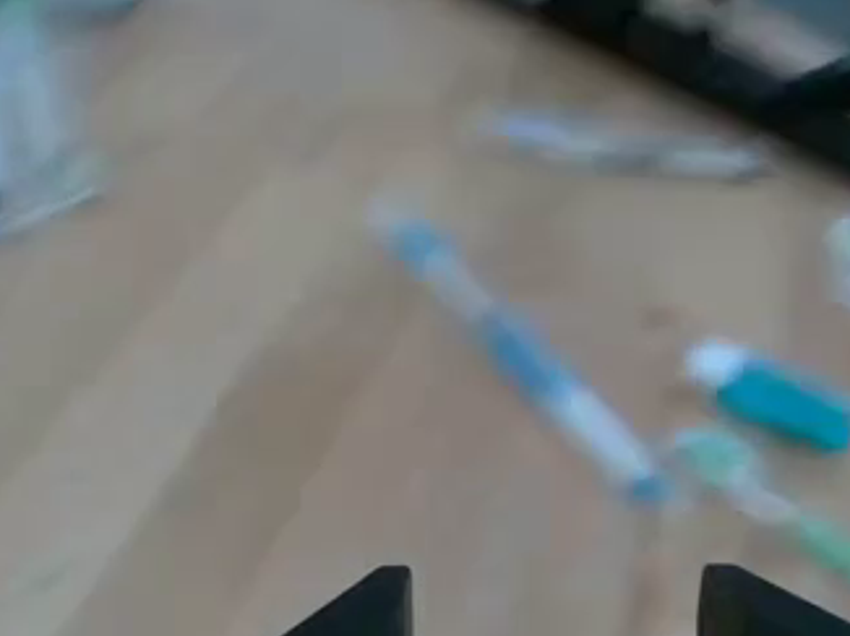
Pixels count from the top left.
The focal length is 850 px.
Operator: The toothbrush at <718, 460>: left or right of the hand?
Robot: right
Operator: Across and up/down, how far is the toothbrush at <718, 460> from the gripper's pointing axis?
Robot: right 10.4 centimeters and down 8.6 centimeters
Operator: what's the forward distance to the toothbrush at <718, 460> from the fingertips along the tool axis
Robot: 27.5 centimeters
